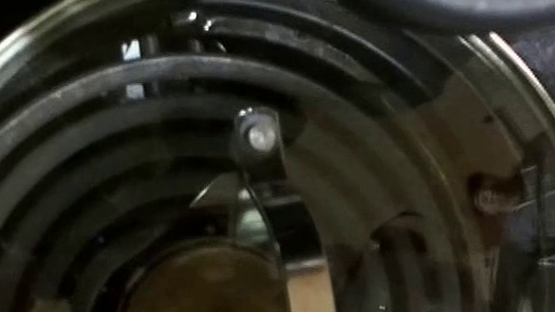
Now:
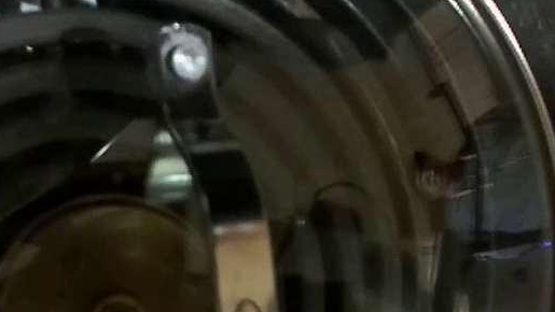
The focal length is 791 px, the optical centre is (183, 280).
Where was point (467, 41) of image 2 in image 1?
[503, 88]
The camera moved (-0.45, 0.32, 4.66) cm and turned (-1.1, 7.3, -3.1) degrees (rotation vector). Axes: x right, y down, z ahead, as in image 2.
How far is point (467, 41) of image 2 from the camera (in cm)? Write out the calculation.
Same point in image 1: (503, 88)
Lens distortion: small
With the camera's turn undone = (503, 88) rotated by (1.1, -7.3, 3.1) degrees = (402, 95)
Shift in x = 402 − 467 = -65 px
Pixels from centre = 402 − 183 = 219 px
Depth = (focal length × move right − pixels from centre × move ahead) ÷ shift = (791 × (-0.45) − 219 × 4.66) ÷ (-65) = (-355.95 − 1020.54) ÷ (-65) = -1376.49 ÷ (-65) = 21.2 cm
